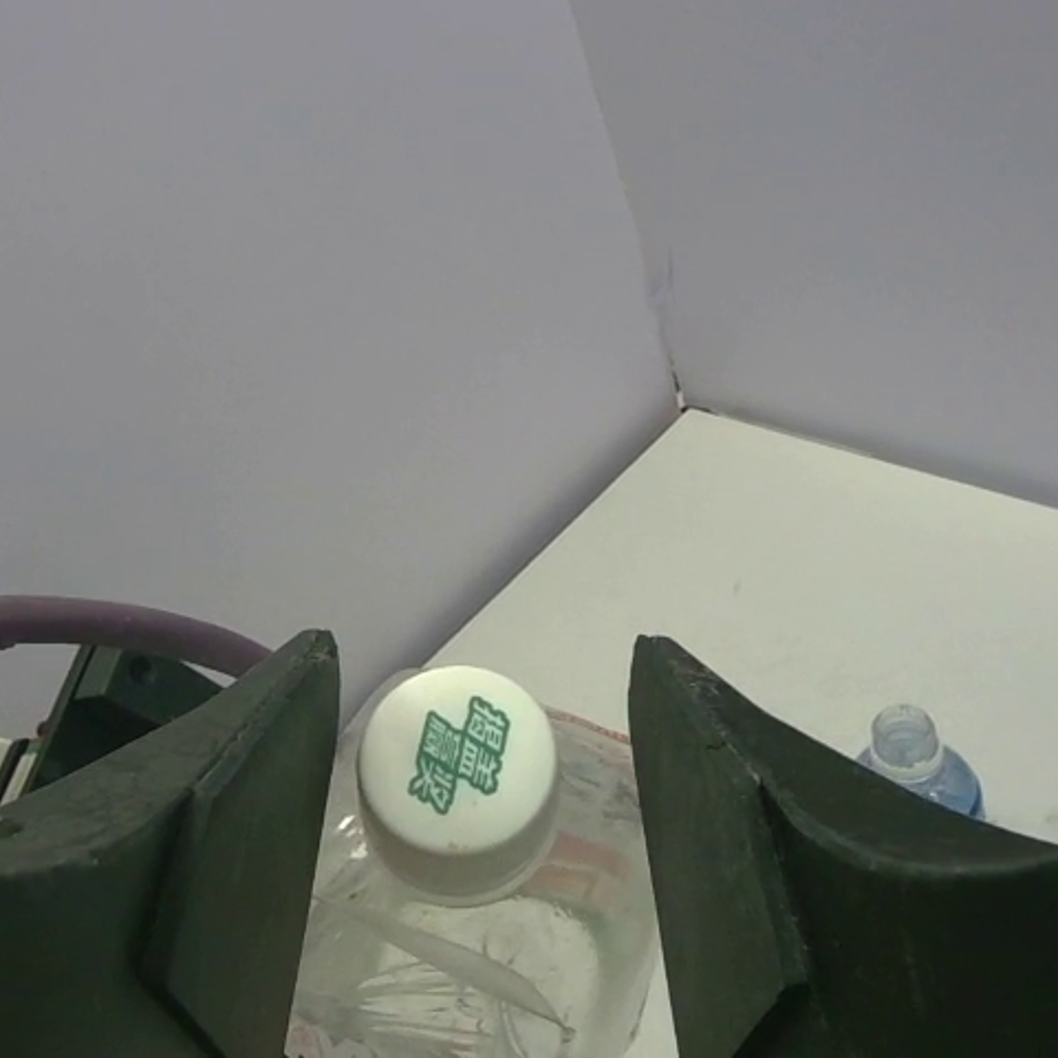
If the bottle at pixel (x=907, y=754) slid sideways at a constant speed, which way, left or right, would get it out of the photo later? left
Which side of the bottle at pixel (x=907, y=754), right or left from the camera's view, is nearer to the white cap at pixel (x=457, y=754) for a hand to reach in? left
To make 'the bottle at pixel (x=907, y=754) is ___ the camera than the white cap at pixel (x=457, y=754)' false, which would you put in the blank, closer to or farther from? closer to
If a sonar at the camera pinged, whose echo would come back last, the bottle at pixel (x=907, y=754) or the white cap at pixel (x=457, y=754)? the bottle
